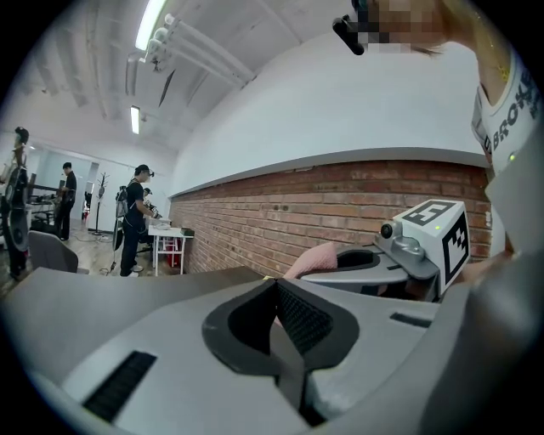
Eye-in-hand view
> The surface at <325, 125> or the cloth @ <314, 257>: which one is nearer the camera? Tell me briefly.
Pretty sure it's the cloth @ <314, 257>.
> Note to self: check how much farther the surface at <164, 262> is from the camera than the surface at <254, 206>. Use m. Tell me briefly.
It's 1.155 m farther away.
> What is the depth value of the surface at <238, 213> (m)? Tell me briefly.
Roughly 1.045 m from the viewpoint.
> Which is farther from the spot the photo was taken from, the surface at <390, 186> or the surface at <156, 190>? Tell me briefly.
It would be the surface at <156, 190>.
